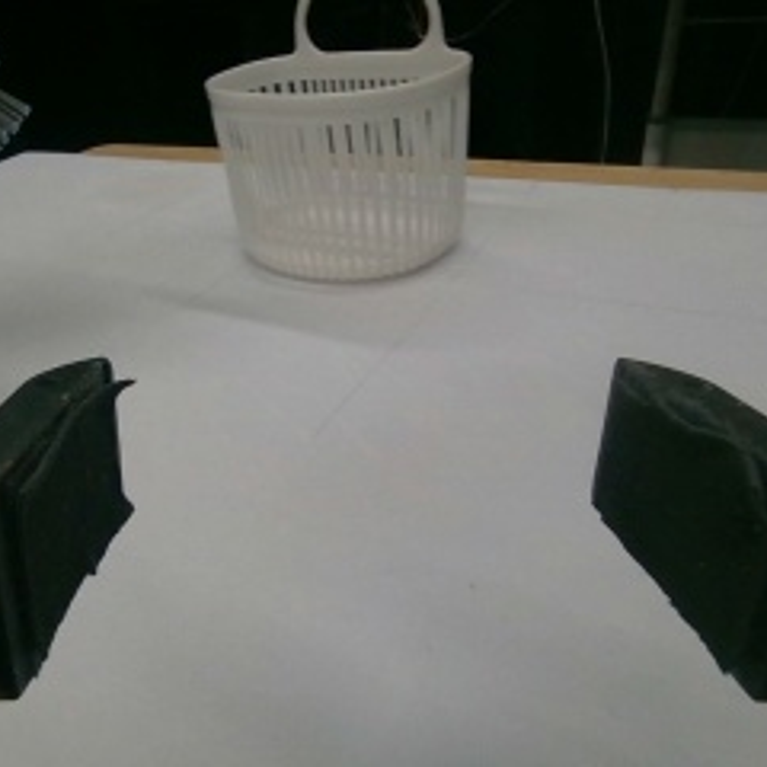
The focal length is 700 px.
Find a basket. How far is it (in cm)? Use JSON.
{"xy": [340, 123], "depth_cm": 30.2}
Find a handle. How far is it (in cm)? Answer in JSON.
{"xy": [433, 39], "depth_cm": 34.2}
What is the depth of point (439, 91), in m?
0.306
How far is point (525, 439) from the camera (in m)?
0.237
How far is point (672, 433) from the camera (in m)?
0.082
